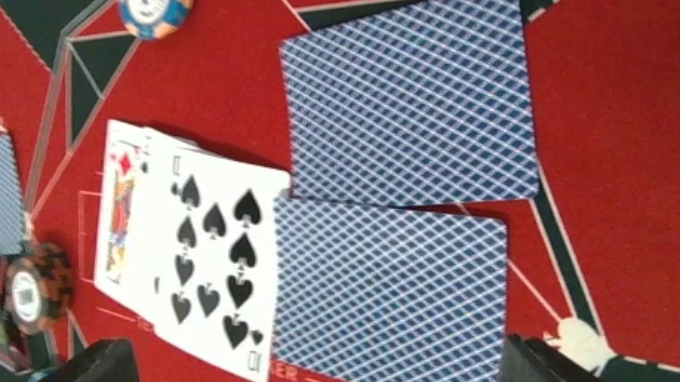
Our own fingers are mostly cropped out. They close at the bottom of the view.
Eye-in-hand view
how far from the spade card at pixel (214, 230) are the gripper tips right now
[cm] Answer: 14
